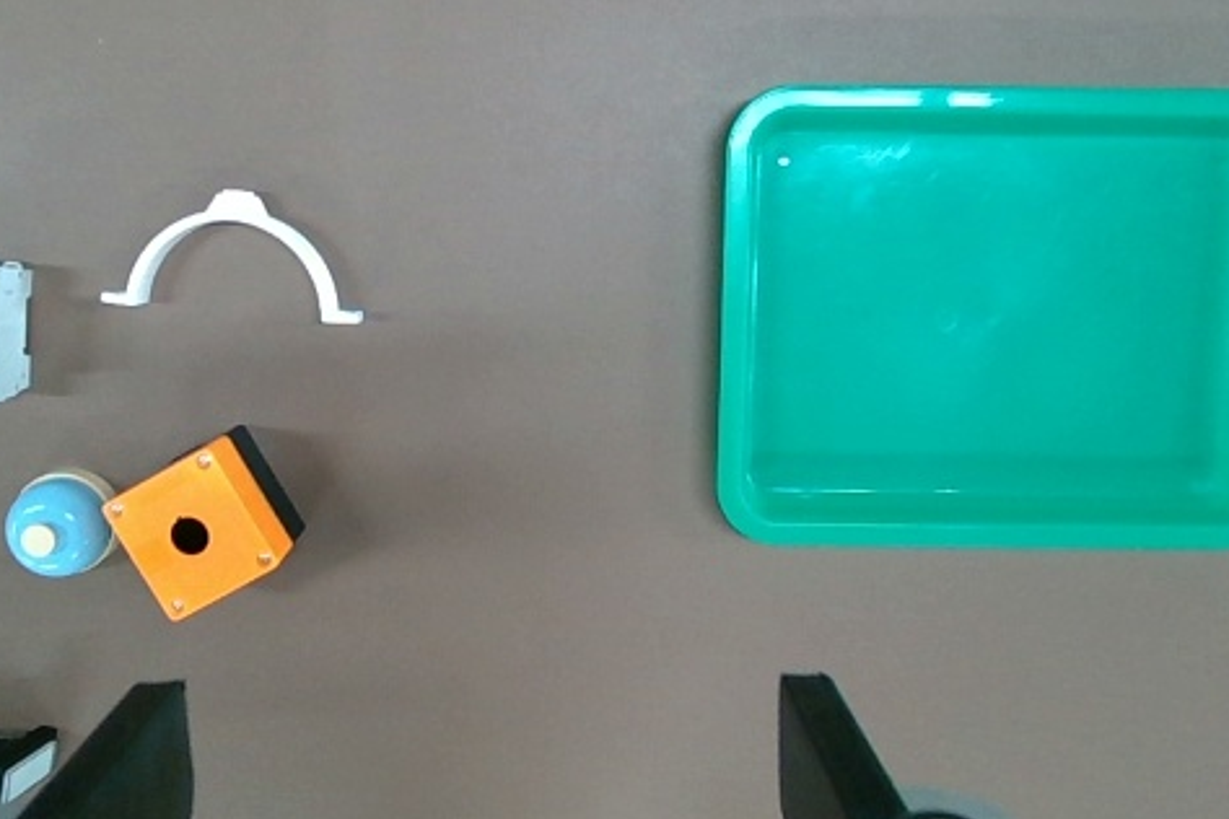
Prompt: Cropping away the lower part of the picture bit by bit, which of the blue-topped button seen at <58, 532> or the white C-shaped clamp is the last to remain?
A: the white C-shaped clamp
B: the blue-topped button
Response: A: the white C-shaped clamp

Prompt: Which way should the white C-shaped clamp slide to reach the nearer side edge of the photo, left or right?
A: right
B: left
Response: B: left

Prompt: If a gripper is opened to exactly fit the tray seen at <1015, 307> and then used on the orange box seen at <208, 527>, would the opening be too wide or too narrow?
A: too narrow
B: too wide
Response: B: too wide

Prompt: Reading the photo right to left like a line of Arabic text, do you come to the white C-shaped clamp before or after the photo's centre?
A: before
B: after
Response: B: after

